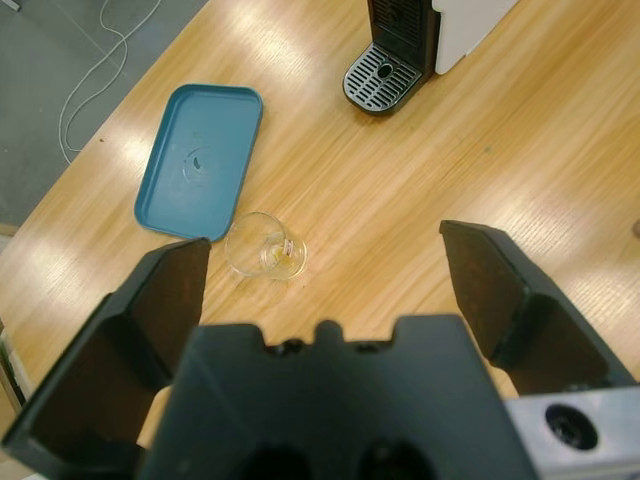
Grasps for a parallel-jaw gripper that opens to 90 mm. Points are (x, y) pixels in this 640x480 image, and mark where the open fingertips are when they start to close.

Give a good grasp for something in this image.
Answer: [[275, 217], [302, 263]]

